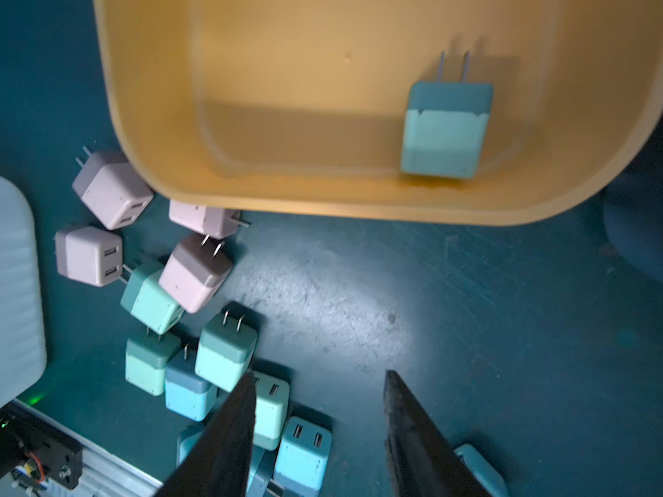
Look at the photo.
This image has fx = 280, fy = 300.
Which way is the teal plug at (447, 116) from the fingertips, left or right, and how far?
0.065 m to the right

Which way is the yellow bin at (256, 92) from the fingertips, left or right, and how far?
0.045 m to the left

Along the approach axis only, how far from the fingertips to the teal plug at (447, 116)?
0.095 m

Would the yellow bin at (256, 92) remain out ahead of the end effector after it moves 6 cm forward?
yes

